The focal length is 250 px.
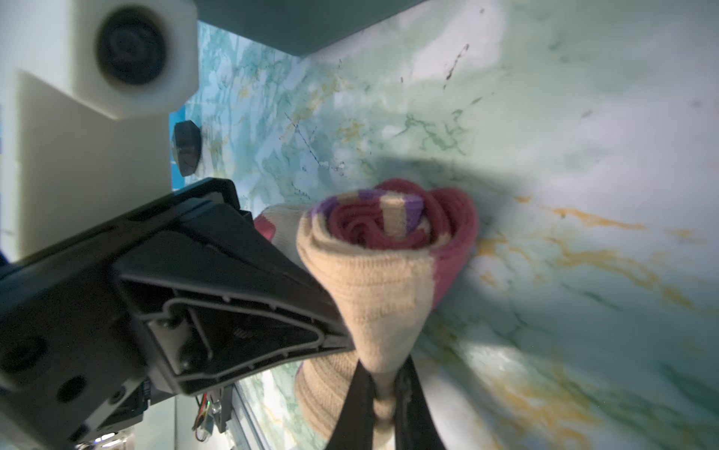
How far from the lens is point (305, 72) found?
16.7cm

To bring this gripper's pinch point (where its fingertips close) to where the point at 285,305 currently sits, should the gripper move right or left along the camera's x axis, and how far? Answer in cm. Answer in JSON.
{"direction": "left", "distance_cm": 3.1}

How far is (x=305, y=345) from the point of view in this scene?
9.7cm

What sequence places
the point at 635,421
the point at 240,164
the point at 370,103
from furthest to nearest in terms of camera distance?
1. the point at 240,164
2. the point at 370,103
3. the point at 635,421

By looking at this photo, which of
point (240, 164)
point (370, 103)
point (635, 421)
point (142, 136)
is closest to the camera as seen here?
point (635, 421)

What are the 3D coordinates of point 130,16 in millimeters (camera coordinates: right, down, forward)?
(-62, -47, 62)

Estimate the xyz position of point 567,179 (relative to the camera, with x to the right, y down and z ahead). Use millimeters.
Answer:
(52, -10, 70)

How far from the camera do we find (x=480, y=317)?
8.8 centimetres

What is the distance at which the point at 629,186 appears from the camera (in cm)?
6.2

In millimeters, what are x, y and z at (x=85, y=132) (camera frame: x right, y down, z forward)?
(-87, -24, 74)

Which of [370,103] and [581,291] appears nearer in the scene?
[581,291]

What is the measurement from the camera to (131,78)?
2.68 inches

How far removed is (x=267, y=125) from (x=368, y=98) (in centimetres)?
12.5

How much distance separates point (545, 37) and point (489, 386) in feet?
0.345

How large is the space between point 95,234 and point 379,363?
10.7 centimetres

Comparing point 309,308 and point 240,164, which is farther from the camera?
point 240,164

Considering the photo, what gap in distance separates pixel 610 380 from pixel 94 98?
0.476 ft

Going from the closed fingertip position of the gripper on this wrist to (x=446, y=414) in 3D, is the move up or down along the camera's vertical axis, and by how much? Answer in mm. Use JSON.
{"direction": "down", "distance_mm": 22}

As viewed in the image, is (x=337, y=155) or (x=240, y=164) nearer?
(x=337, y=155)

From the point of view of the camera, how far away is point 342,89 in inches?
5.46

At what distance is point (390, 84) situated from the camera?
11.5cm

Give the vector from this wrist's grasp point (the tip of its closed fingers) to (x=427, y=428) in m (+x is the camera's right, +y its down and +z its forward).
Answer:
(0.012, -0.004, -0.035)

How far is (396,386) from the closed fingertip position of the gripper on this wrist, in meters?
0.023

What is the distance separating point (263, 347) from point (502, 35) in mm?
138

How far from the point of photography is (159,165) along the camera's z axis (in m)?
0.105

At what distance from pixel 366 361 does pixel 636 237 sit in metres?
0.077

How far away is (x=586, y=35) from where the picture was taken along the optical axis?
67mm
